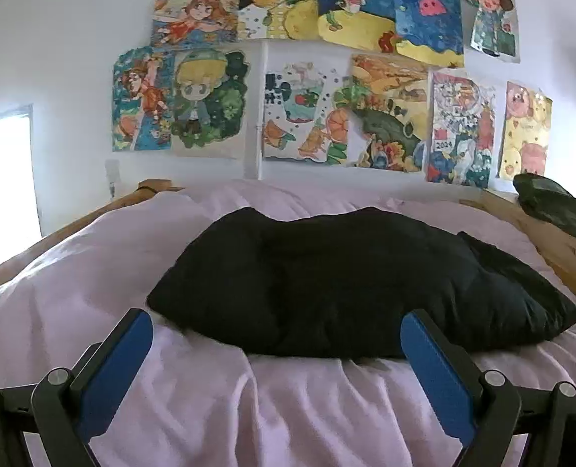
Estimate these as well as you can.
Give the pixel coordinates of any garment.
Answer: x=348, y=287
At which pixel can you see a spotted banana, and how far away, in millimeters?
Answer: I don't see a spotted banana.
